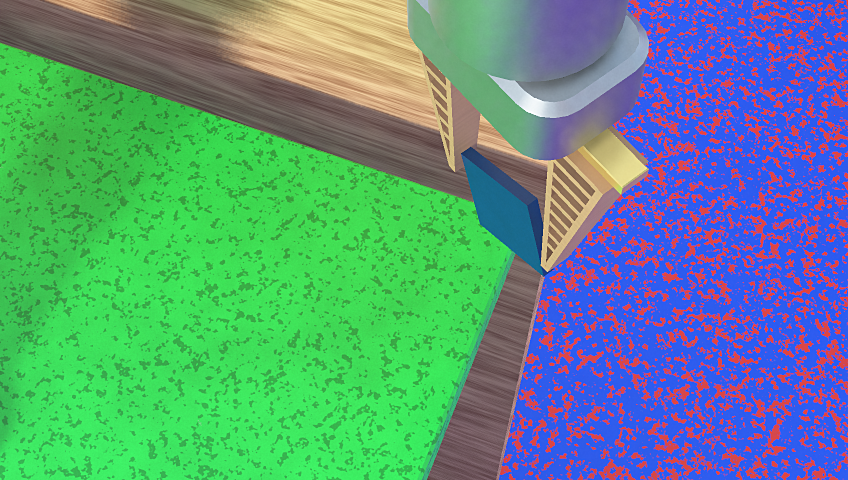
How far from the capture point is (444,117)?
2.111ft

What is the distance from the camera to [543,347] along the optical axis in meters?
1.45

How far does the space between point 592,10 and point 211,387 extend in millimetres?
359

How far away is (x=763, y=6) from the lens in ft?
5.49

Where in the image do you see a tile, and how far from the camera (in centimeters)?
(505, 208), 65.8 centimeters

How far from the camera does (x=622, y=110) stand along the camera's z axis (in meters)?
0.54

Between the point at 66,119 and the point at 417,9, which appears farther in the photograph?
the point at 66,119

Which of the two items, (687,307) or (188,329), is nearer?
(188,329)

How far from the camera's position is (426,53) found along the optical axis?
0.55 meters

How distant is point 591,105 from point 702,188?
3.491 ft

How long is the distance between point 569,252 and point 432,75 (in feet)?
0.33

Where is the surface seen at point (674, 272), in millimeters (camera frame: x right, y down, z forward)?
(261, 34, 1498)

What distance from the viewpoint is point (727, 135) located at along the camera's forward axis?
1.58 metres

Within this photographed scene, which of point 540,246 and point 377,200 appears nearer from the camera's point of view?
point 540,246

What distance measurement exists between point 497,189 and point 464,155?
24mm

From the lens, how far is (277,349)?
768 mm

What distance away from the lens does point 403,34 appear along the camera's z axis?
790 mm

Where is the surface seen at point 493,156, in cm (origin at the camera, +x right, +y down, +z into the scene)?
(4.2, -5.0, 86.0)
